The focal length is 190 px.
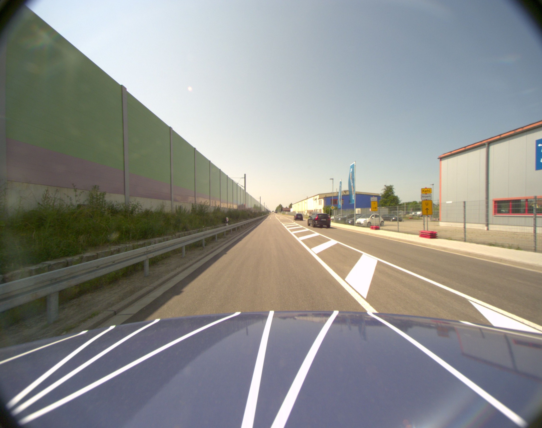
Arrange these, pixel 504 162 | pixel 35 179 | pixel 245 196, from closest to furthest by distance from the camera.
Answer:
pixel 35 179
pixel 504 162
pixel 245 196

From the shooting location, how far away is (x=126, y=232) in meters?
6.59

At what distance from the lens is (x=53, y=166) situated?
5.45 metres

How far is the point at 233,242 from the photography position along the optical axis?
11.4 m

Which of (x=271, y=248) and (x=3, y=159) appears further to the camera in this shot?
(x=271, y=248)

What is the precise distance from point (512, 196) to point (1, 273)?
25455mm

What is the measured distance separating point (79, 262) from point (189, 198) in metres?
10.4

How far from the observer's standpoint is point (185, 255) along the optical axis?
7733 millimetres

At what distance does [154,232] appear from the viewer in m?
7.97

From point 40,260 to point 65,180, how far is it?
2.97 metres

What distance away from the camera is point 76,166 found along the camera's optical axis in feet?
20.0

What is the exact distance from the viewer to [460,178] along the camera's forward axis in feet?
59.7

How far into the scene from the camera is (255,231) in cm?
1770

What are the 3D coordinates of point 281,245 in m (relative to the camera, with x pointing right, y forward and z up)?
(0.48, 9.74, -1.51)

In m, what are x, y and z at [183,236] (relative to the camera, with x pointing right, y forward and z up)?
(-4.41, 9.49, -1.01)

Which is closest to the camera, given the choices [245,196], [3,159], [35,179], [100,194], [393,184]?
[3,159]

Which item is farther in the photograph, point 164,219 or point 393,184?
point 393,184

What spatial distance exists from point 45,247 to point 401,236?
53.5ft

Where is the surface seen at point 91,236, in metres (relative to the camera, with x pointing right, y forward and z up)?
(-5.13, 5.41, -0.59)

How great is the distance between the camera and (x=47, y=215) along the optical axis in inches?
201

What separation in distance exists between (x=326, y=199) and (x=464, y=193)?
41990mm

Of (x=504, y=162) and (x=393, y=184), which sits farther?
(x=393, y=184)

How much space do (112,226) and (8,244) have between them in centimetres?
241
